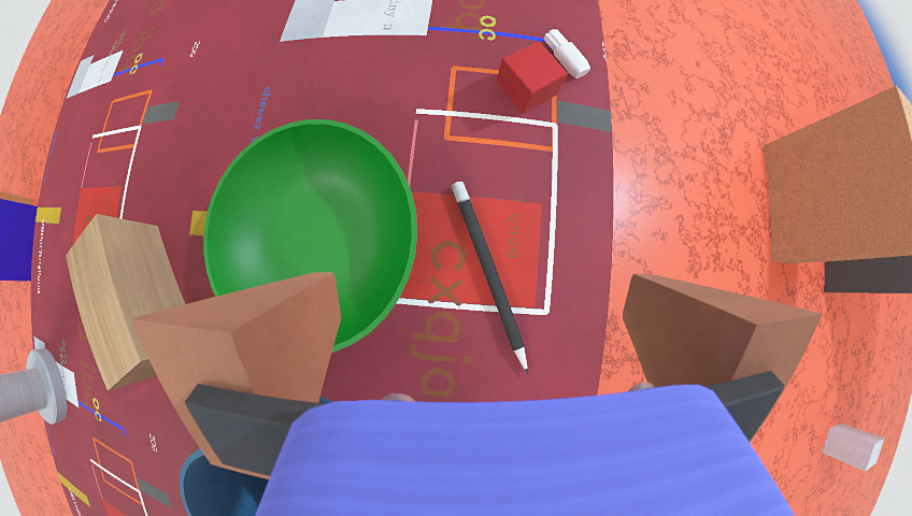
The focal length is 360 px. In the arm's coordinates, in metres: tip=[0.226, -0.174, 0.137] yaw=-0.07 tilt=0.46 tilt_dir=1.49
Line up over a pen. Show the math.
Pen: pixel (490, 272)
Going straight down, the gripper lands at: (467, 286)
Offset right in the image ≈ 0.012 m
Offset up in the image ≈ 0.008 m
Image right, in the arm's axes = (cos(yaw), sin(yaw)) = (cos(-0.07), sin(-0.07)) = (0.998, -0.070)
Image up, in the arm's axes = (-sin(yaw), cos(yaw)) = (0.070, 0.998)
Move = offset right × image right + offset up × image up = 0.012 × (0.998, -0.070) + 0.008 × (0.070, 0.998) = (0.013, 0.007) m
Target = tip + move = (0.226, -0.174) + (0.013, 0.007) = (0.239, -0.167) m
Distance to move = √(0.013² + 0.007²) = 0.015 m
Lined up before the move (within 0.02 m)? 0.015 < 0.02, so yes
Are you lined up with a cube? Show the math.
Cube: pixel (530, 76)
Going straight down, the gripper lands at: (467, 286)
Offset right in the image ≈ 0.036 m
Offset up in the image ≈ 0.126 m
Image right, in the arm's axes = (cos(yaw), sin(yaw)) = (cos(-0.07), sin(-0.07)) = (0.998, -0.070)
Image up, in the arm's axes = (-sin(yaw), cos(yaw)) = (0.070, 0.998)
Move = offset right × image right + offset up × image up = 0.036 × (0.998, -0.070) + 0.126 × (0.070, 0.998) = (0.045, 0.123) m
Target = tip + move = (0.226, -0.174) + (0.045, 0.123) = (0.271, -0.051) m
Distance to move = √(0.045² + 0.123²) = 0.131 m
Lined up (within 0.02 m)? 0.131 ≥ 0.02, so no
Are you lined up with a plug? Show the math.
Plug: pixel (567, 54)
Going straight down, the gripper lands at: (467, 286)
Offset right in the image ≈ 0.070 m
Offset up in the image ≈ 0.161 m
Image right, in the arm's axes = (cos(yaw), sin(yaw)) = (cos(-0.07), sin(-0.07)) = (0.998, -0.070)
Image up, in the arm's axes = (-sin(yaw), cos(yaw)) = (0.070, 0.998)
Move = offset right × image right + offset up × image up = 0.070 × (0.998, -0.070) + 0.161 × (0.070, 0.998) = (0.081, 0.156) m
Target = tip + move = (0.226, -0.174) + (0.081, 0.156) = (0.307, -0.018) m
Distance to move = √(0.081² + 0.156²) = 0.176 m
Lined up (within 0.02 m)? 0.176 ≥ 0.02, so no
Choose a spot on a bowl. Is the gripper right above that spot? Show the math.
Bowl: pixel (315, 219)
Going straight down, the gripper lands at: (467, 286)
Offset right in the image ≈ -0.097 m
Offset up in the image ≈ 0.040 m
Image right, in the arm's axes = (cos(yaw), sin(yaw)) = (cos(-0.07), sin(-0.07)) = (0.998, -0.070)
Image up, in the arm's axes = (-sin(yaw), cos(yaw)) = (0.070, 0.998)
Move = offset right × image right + offset up × image up = -0.097 × (0.998, -0.070) + 0.040 × (0.070, 0.998) = (-0.094, 0.047) m
Target = tip + move = (0.226, -0.174) + (-0.094, 0.047) = (0.132, -0.127) m
Distance to move = √((-0.094)² + 0.047²) = 0.105 m
Lined up (within 0.02 m)? 0.105 ≥ 0.02, so no
